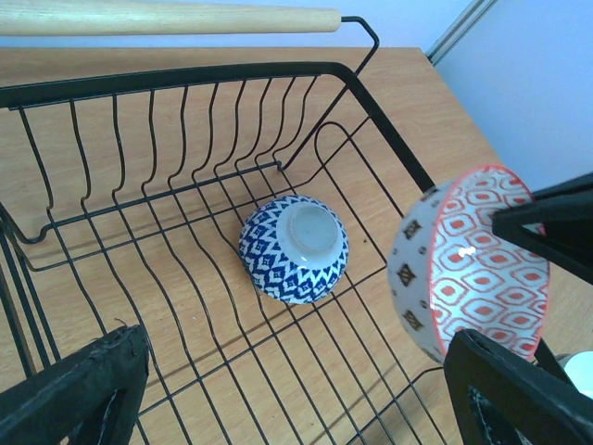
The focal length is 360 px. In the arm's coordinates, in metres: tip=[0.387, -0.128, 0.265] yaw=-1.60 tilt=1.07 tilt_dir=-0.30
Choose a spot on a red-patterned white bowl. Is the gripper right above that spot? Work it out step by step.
Red-patterned white bowl: pixel (458, 277)
Spot straight below the gripper: (162, 409)
Error right in the image ≈ 0.148 m
Error up in the image ≈ 0.072 m
Image right, in the arm's axes = (cos(yaw), sin(yaw)) = (cos(-1.60), sin(-1.60)) = (-0.029, -1.000)
Image up, in the arm's axes = (-sin(yaw), cos(yaw)) = (1.000, -0.029)
Move = error right × image right + error up × image up = 0.148 × (-0.029, -1.000) + 0.072 × (1.000, -0.029) = (0.068, -0.150) m
Goal = tip + move = (0.387, -0.128) + (0.068, -0.150) = (0.455, -0.278) m
Distance to move = √(0.068² + (-0.150)²) = 0.165 m
Lined up (within 0.02 m)? 0.165 ≥ 0.02, so no
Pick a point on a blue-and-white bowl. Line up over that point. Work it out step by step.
Blue-and-white bowl: pixel (293, 241)
Spot straight below the gripper: (162, 409)
Error right in the image ≈ 0.080 m
Error up in the image ≈ 0.137 m
Image right, in the arm's axes = (cos(yaw), sin(yaw)) = (cos(-1.60), sin(-1.60)) = (-0.029, -1.000)
Image up, in the arm's axes = (-sin(yaw), cos(yaw)) = (1.000, -0.029)
Move = error right × image right + error up × image up = 0.080 × (-0.029, -1.000) + 0.137 × (1.000, -0.029) = (0.135, -0.084) m
Goal = tip + move = (0.387, -0.128) + (0.135, -0.084) = (0.522, -0.212) m
Distance to move = √(0.135² + (-0.084)²) = 0.159 m
Lined up before moving (within 0.02 m)? 0.159 ≥ 0.02, so no
